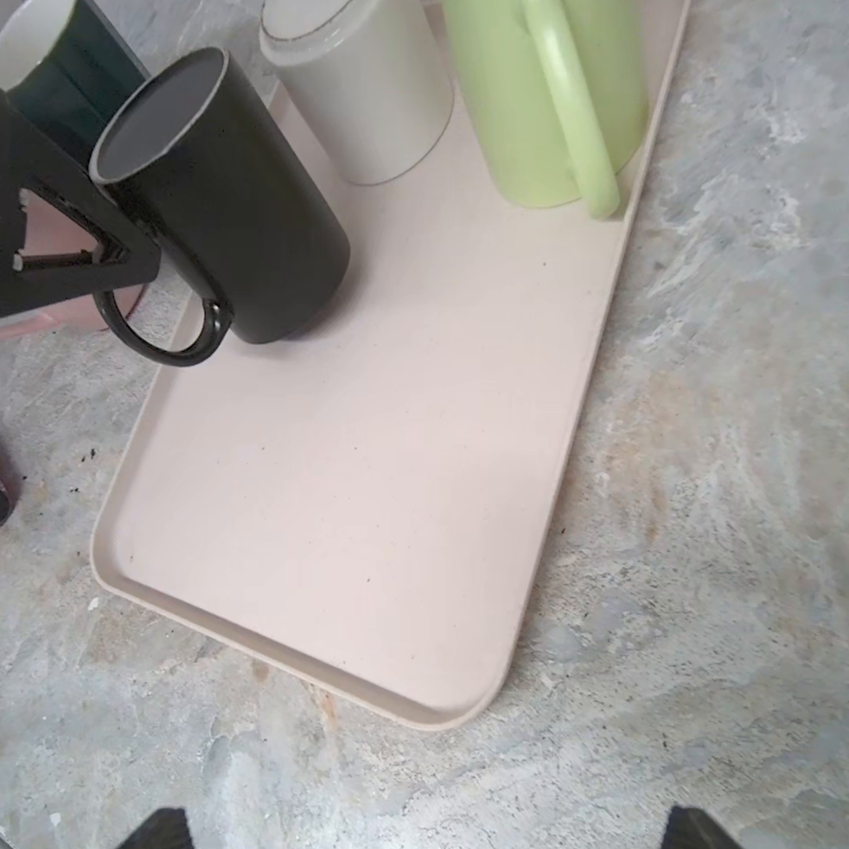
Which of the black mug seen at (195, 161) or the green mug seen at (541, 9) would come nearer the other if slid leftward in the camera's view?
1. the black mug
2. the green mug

2

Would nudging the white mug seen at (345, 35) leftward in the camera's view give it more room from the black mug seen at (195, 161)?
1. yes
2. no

2

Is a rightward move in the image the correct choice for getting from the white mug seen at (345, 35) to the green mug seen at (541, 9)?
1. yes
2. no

1

